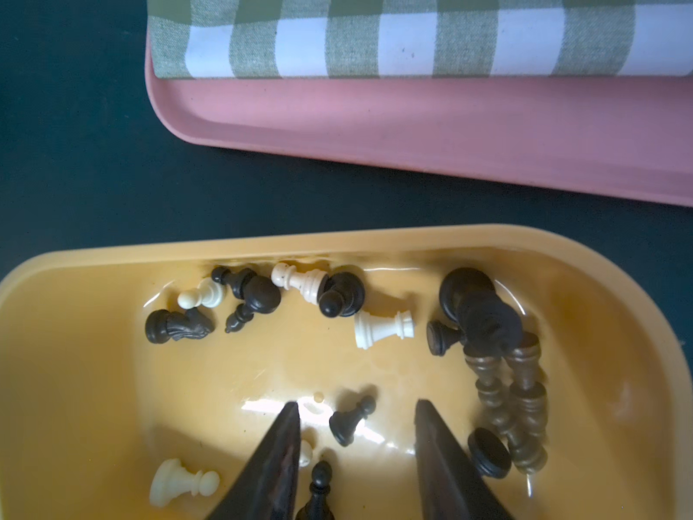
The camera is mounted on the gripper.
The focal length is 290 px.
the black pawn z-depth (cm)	15.0
